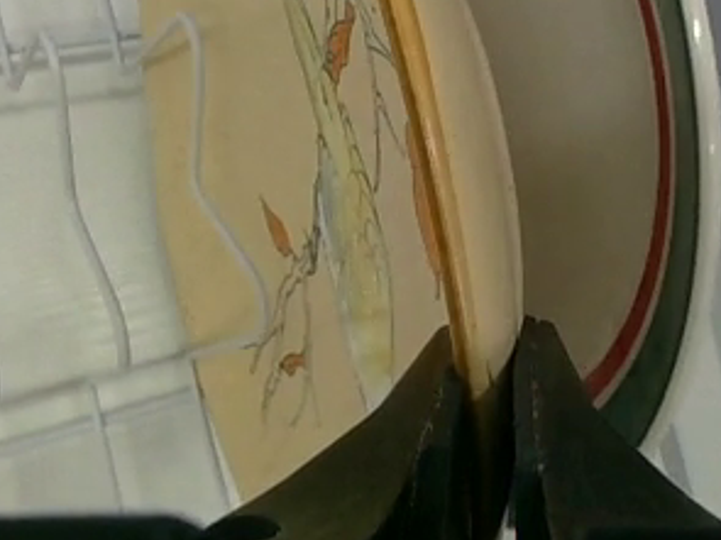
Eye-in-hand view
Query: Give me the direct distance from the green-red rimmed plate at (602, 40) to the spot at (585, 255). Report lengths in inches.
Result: about 1.5 in
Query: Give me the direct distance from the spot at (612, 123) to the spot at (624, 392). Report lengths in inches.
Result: about 1.9 in
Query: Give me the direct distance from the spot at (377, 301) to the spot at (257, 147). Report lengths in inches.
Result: about 2.3 in
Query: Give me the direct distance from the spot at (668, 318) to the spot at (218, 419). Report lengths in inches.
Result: about 6.1 in
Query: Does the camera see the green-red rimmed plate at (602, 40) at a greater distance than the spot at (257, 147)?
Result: no
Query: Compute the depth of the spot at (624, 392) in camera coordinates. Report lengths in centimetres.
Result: about 16.3 cm
